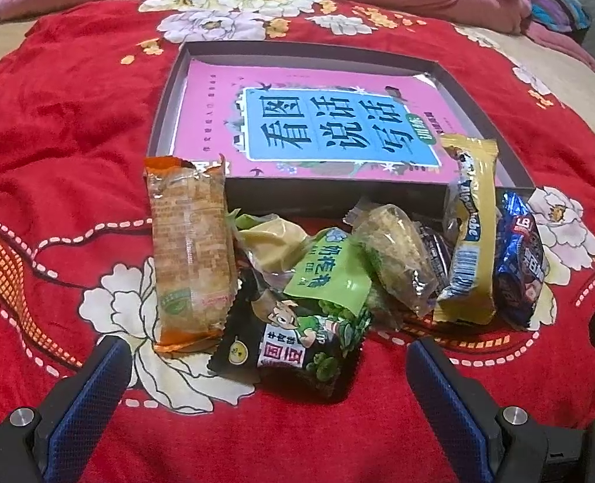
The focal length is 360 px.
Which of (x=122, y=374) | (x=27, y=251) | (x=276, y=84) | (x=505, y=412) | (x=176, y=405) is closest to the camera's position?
(x=505, y=412)

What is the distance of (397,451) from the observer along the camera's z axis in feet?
0.499

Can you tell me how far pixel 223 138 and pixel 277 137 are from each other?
0.045 m

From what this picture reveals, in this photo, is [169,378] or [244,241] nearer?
[169,378]

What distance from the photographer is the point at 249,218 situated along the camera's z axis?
206mm

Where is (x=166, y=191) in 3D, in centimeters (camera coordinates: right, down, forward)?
(-6.8, -2.6, 17.8)

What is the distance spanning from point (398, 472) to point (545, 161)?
0.386 metres

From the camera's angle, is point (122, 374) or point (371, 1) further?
point (371, 1)

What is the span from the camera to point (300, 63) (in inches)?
14.58

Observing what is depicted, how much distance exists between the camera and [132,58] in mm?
352

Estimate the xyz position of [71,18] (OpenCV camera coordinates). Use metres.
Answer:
(-0.350, -0.356, 0.407)

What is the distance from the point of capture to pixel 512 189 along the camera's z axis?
0.248 meters

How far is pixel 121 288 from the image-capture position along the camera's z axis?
7.10 inches

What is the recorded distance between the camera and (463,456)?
0.068 metres

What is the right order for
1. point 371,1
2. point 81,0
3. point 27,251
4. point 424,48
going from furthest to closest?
point 371,1
point 81,0
point 424,48
point 27,251

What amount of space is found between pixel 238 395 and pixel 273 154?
0.182m

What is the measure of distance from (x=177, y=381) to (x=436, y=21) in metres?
0.721

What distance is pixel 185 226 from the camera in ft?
0.574

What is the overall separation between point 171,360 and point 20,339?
9.1cm

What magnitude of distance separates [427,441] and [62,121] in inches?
14.58

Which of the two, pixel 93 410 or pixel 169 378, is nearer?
pixel 93 410

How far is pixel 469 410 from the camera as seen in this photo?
7.4 centimetres

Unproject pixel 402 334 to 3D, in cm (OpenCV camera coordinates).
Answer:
(5.9, 5.2, 19.2)
